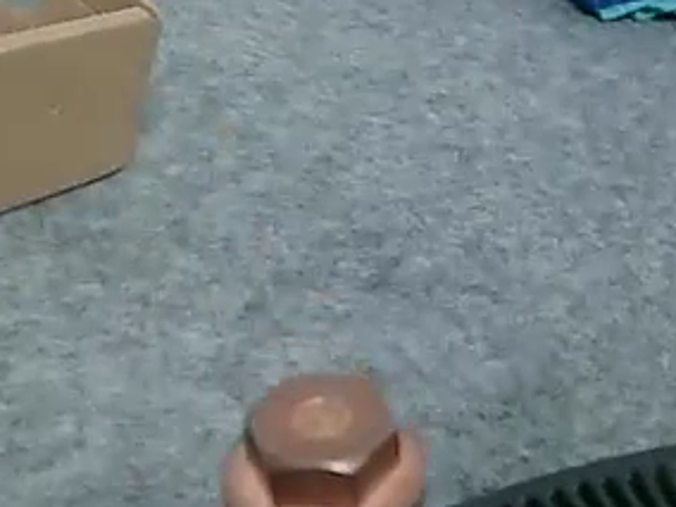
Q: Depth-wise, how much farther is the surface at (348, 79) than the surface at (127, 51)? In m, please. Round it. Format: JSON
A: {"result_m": 0.14}
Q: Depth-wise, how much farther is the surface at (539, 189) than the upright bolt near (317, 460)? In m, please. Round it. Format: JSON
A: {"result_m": 0.39}
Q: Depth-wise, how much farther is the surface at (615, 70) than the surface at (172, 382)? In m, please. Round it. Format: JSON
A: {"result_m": 0.25}
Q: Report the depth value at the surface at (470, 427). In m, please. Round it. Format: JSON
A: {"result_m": 0.37}
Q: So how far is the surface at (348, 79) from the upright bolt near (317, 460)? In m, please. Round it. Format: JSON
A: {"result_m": 0.42}
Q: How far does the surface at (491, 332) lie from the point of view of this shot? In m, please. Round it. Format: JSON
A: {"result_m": 0.41}
